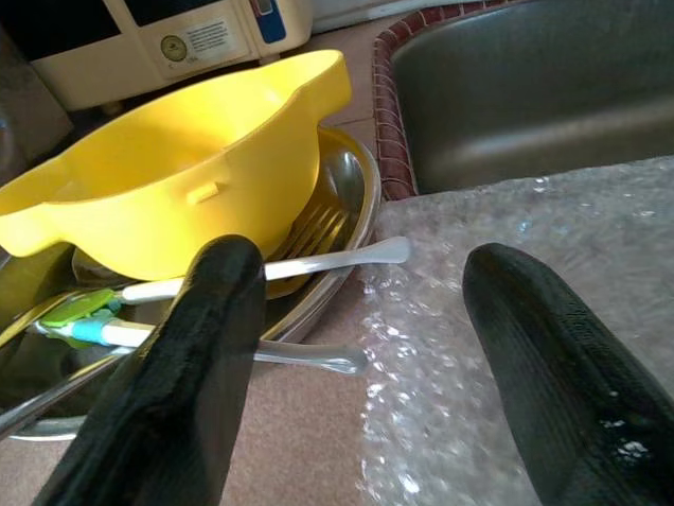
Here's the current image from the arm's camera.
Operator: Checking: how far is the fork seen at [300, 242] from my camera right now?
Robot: 164 millimetres
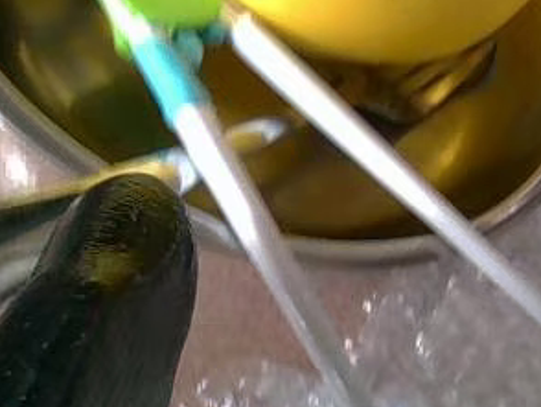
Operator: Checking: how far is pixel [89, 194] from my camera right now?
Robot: 97 millimetres
